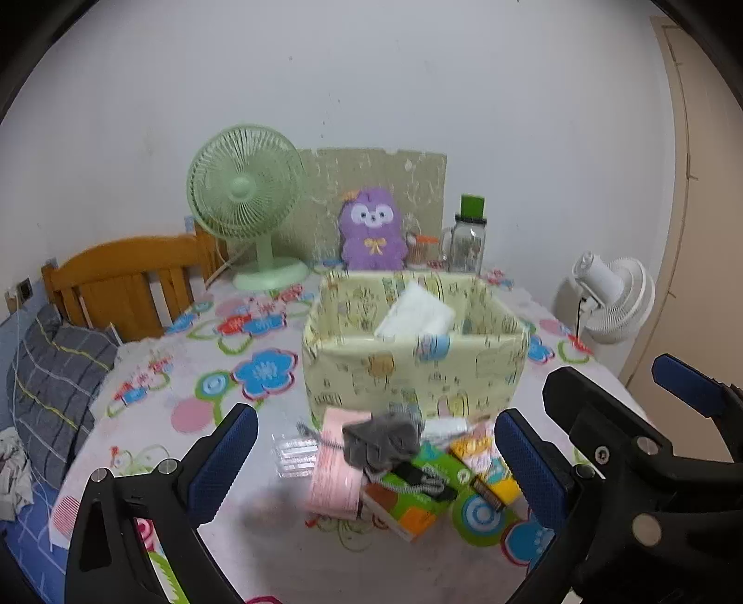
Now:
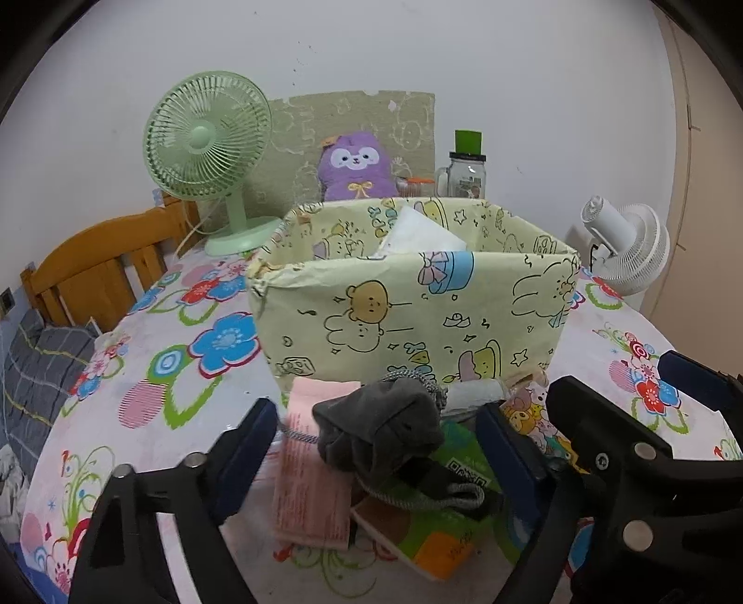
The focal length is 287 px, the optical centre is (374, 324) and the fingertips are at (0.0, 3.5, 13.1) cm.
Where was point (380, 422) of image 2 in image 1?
[385, 436]
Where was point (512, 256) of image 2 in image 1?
[476, 340]
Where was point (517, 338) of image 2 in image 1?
[480, 390]
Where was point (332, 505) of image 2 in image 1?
[348, 487]
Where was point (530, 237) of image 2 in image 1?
[500, 316]
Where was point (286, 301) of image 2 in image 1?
[330, 361]
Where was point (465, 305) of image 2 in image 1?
[443, 369]
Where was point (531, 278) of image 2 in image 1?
[489, 354]
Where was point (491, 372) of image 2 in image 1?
[461, 411]
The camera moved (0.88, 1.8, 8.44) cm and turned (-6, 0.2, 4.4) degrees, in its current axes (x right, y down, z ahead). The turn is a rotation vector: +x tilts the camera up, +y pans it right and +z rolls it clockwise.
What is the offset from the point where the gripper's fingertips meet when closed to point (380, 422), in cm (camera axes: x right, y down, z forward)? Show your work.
In image 1: (385, 436)
Lens distortion: too large to triangulate
Depth by eye ≈ 10.0 cm
Right of the camera ≈ 0.2 cm
Down from the camera ≈ 3.6 cm
Offset = (right, down, depth) - fingertips = (0.2, 3.6, 10.0) - (0.0, 3.5, 13.1) = (0.2, 0.1, -3.1) cm
Would closing now pinch that exact spot? maybe
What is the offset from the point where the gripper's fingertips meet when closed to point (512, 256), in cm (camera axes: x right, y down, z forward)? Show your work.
In image 1: (476, 340)
Lens distortion: too large to triangulate
Depth by eye ≈ 13.2 cm
Right of the camera ≈ 7.1 cm
Down from the camera ≈ -3.5 cm
Offset = (right, down, depth) - fingertips = (7.1, -3.5, 13.2) - (0.0, 3.5, 13.1) = (7.1, -7.0, 0.1) cm
Would closing now pinch that exact spot? no
